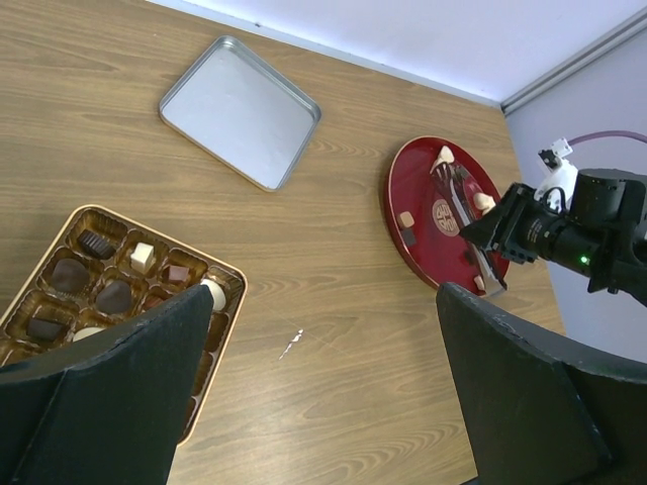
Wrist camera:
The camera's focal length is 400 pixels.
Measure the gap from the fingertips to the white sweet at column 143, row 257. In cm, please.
About 31.2cm.

